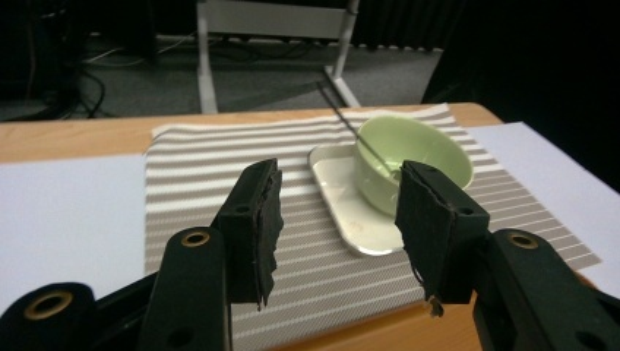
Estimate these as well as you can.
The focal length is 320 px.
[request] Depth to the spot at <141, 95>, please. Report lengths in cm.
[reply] 146.9 cm.
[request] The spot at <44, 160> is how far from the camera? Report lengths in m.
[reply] 0.327 m.
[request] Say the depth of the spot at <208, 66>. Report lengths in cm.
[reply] 159.3 cm.
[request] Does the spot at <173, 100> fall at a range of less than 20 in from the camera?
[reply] No.
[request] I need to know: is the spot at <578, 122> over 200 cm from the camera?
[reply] No.
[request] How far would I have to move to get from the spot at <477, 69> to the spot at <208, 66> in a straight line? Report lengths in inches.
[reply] 49.6 in.
